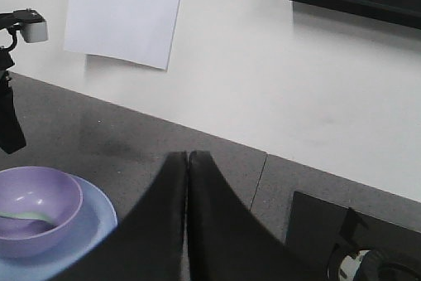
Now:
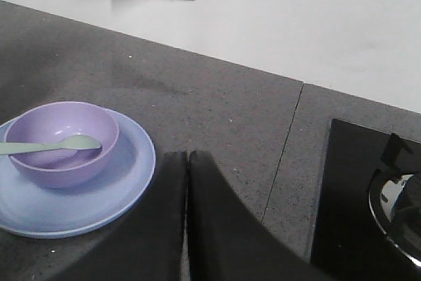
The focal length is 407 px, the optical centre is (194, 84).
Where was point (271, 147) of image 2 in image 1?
hidden
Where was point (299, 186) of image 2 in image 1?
hidden
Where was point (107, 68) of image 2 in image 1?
[75, 132]
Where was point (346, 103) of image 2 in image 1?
[307, 175]
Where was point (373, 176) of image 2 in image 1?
[332, 250]
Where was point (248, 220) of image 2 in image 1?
on the gripper
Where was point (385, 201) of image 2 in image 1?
[344, 277]
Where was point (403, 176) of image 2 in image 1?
[360, 252]
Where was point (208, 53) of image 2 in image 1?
[177, 121]
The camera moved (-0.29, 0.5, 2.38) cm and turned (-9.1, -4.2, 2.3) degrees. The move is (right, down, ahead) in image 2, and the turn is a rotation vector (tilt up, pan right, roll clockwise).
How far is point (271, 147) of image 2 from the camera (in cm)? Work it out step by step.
In image 1: hidden, so can't triangulate
Depth ≈ 60.2 cm
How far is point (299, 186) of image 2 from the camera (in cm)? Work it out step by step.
In image 1: hidden, so can't triangulate
Depth ≈ 54.1 cm
